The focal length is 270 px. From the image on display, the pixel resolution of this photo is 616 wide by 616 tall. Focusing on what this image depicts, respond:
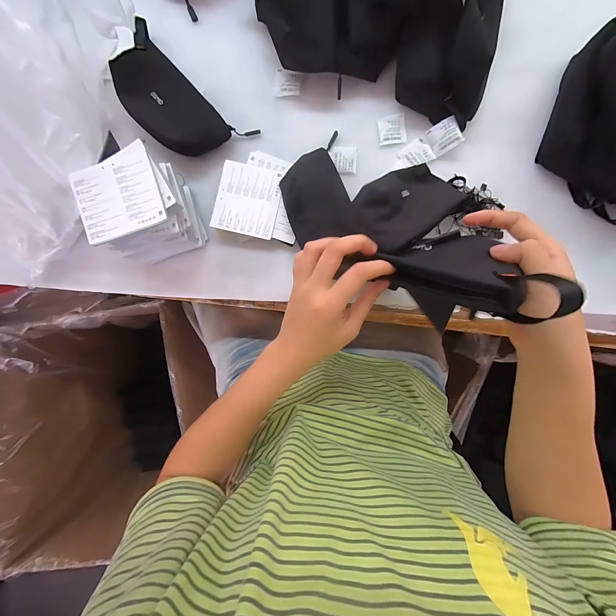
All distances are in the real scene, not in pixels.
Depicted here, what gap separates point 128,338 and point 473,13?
1.06 meters

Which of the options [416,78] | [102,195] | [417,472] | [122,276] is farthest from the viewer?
[122,276]

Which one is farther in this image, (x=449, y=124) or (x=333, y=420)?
(x=449, y=124)

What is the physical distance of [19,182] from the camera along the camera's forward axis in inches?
12.88

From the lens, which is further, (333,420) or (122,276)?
(122,276)

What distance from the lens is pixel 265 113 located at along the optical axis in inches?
16.14

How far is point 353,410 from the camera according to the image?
0.32 metres

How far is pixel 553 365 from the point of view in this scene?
9.15 inches

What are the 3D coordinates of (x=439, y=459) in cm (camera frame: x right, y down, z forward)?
(15.0, 17.3, 31.3)

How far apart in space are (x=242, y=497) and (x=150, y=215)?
32.7 centimetres

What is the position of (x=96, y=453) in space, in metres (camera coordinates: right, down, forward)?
(-0.643, 0.444, 0.833)

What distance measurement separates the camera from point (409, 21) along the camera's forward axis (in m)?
0.34

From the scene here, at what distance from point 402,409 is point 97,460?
962 mm

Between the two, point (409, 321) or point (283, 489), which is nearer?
point (283, 489)

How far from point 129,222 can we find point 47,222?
149 mm

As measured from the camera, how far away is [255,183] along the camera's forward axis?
0.39 metres

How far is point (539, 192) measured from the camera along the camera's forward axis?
38.5 cm

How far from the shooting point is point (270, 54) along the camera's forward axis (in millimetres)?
412

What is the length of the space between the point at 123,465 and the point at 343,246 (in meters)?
1.07

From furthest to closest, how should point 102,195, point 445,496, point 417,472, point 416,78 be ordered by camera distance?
point 416,78 > point 102,195 > point 417,472 > point 445,496

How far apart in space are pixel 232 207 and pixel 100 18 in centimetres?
27.7

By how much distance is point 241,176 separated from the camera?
0.39 meters

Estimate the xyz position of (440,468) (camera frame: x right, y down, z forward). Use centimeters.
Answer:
(14.4, 17.4, 29.7)
